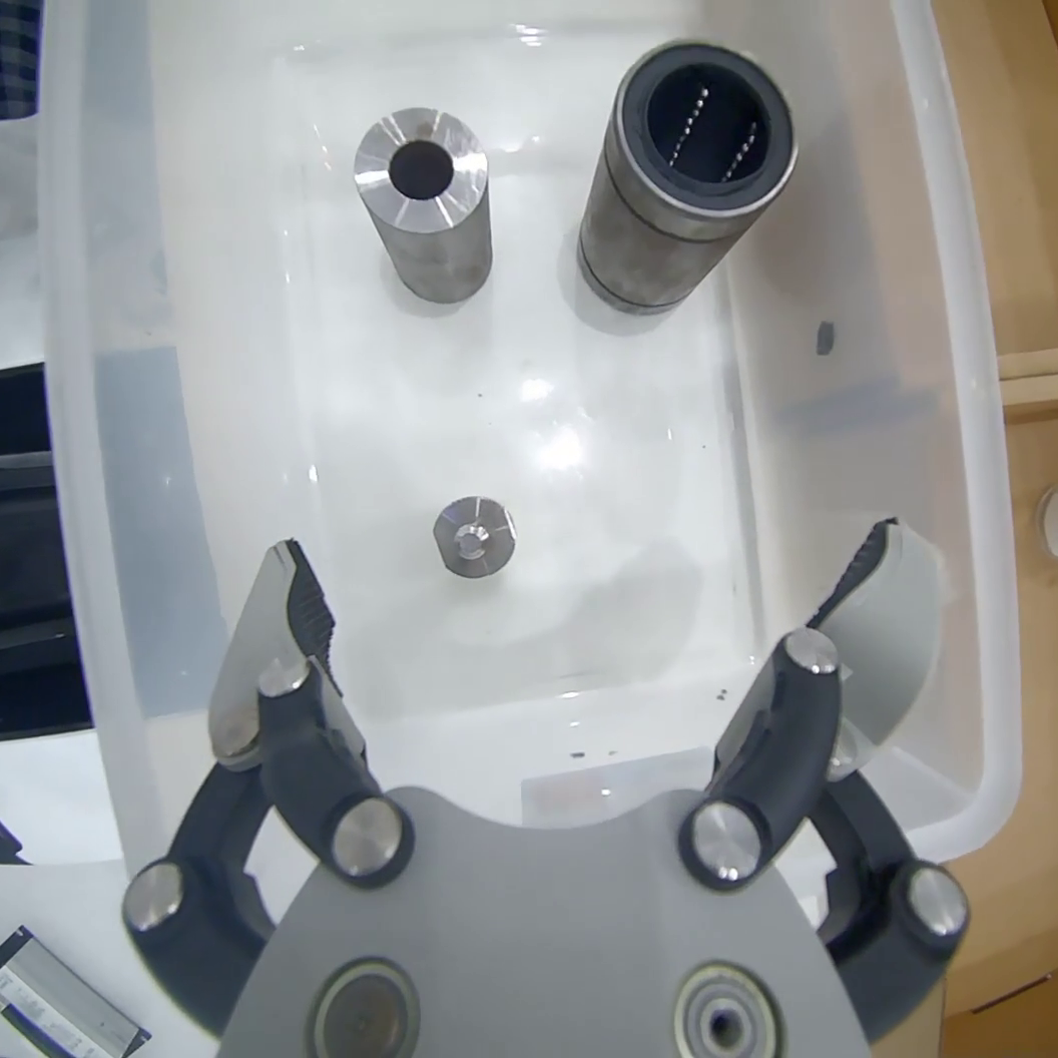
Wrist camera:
Find the distance between the small steel stud and the camera. In inches, please.
Answer: approximately 5.4 in
Any idea how wide the bore is? In inches, please.
Answer: approximately 0.7 in
Please report the distance between the lens and the bore. In inches, please.
Answer: approximately 5.4 in
How far is the bore at (421, 170) to the small steel stud at (476, 536)? In inches, please.
Answer: approximately 4.3 in
